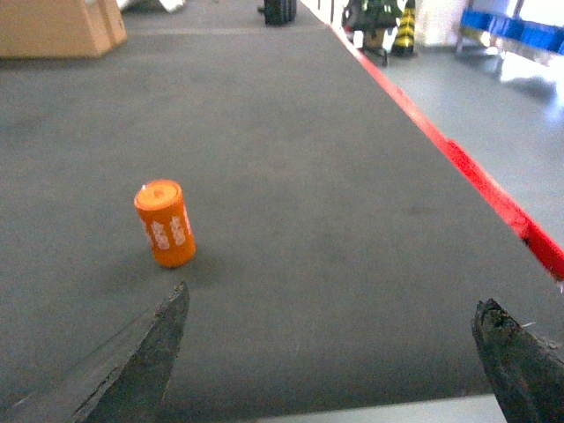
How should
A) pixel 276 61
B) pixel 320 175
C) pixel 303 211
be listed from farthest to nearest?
pixel 276 61 → pixel 320 175 → pixel 303 211

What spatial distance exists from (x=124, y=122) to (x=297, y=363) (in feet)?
1.903

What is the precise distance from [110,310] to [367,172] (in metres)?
0.378

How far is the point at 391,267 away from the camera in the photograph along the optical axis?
37.2 centimetres

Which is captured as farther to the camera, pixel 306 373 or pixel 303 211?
pixel 303 211

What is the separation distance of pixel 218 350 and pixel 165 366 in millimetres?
230

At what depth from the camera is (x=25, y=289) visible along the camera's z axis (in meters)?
0.348

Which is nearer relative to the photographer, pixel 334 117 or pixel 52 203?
pixel 52 203

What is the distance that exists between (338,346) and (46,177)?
48.0 centimetres

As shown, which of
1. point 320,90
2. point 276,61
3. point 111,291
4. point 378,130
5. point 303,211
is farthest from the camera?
point 276,61

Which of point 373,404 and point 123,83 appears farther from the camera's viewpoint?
point 123,83

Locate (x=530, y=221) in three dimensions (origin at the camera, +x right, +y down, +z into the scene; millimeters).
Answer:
(295, 3, 428)

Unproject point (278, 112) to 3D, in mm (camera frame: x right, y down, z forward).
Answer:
(-22, -217, 717)

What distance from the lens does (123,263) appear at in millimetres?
374

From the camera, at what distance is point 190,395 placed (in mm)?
279

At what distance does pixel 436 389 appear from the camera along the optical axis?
28.0 centimetres

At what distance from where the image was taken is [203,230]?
41.6cm

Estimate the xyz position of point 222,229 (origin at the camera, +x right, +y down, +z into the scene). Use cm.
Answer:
(-7.8, 1.2, 41.7)

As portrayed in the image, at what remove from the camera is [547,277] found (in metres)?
0.365

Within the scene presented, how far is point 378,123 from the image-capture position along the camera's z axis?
2.206 ft

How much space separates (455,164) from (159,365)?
0.558m

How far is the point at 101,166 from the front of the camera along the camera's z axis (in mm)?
541

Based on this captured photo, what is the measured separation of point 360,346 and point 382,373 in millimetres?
29
